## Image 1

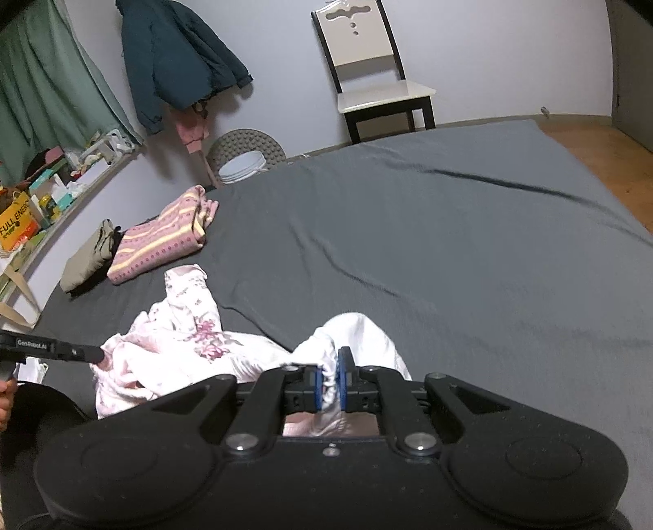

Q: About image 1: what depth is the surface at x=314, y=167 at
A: 0.562 meters
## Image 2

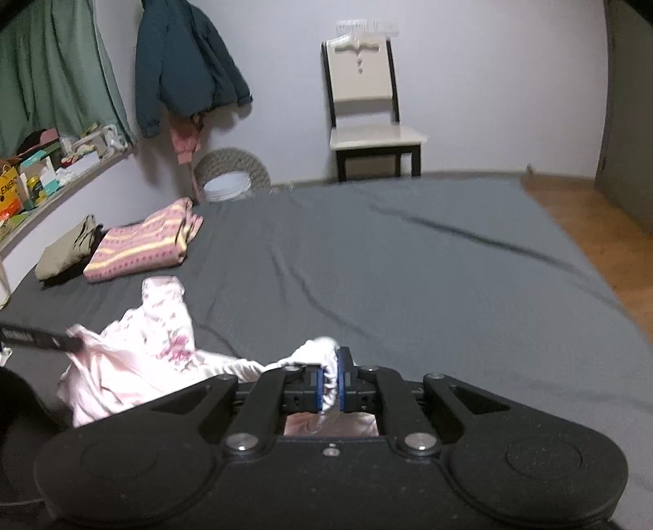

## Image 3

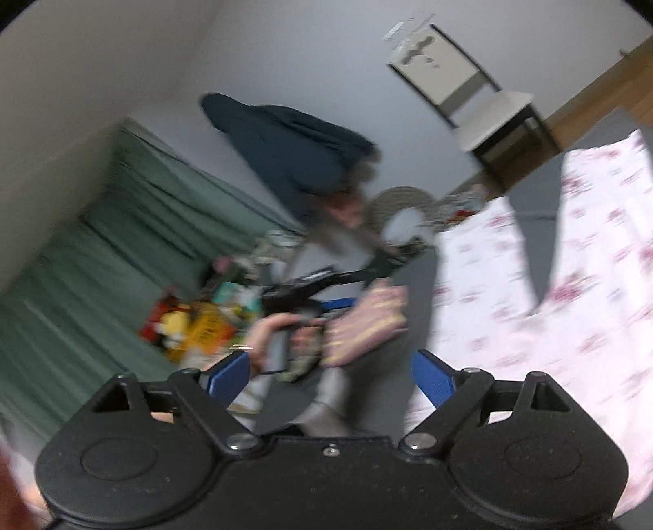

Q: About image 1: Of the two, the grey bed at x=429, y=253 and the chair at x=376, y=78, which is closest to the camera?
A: the grey bed
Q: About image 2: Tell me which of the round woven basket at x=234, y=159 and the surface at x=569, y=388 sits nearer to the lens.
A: the surface at x=569, y=388
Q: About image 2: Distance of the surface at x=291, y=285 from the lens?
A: 0.399 meters
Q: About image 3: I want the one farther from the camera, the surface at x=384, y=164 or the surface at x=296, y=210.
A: the surface at x=384, y=164
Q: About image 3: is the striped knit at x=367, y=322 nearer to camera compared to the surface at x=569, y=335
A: no
